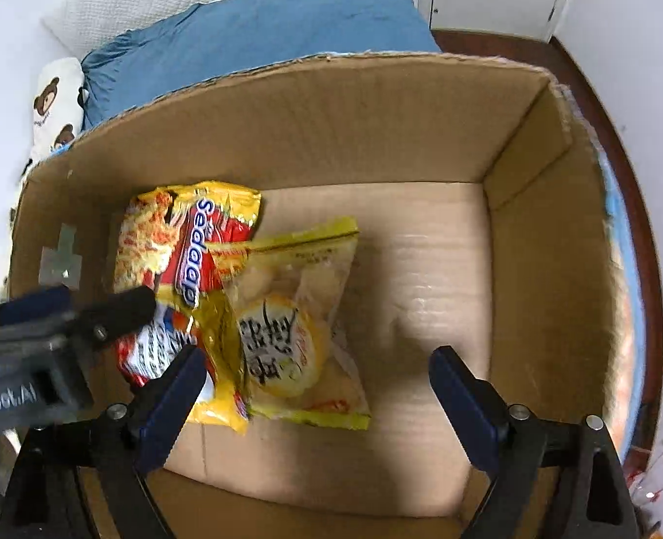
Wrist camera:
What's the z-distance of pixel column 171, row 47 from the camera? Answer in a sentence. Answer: Looking through the camera, pixel column 171, row 47 is about 69.7 centimeters away.
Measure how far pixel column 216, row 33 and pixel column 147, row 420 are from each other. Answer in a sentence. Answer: In the real scene, pixel column 216, row 33 and pixel column 147, row 420 are separated by 104.2 centimeters, point to point.
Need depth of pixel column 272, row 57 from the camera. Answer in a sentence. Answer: Pixel column 272, row 57 has a depth from the camera of 62.8 centimeters.
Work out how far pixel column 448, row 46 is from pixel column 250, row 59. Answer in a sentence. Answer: Going straight from pixel column 448, row 46 to pixel column 250, row 59 covers 105.6 centimeters.
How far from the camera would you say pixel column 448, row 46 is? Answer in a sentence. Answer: Pixel column 448, row 46 lies at roughly 109.0 centimeters from the camera.
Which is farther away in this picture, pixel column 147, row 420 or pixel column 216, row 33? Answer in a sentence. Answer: In terms of distance to the camera, between pixel column 147, row 420 and pixel column 216, row 33 the larger belongs to pixel column 216, row 33.
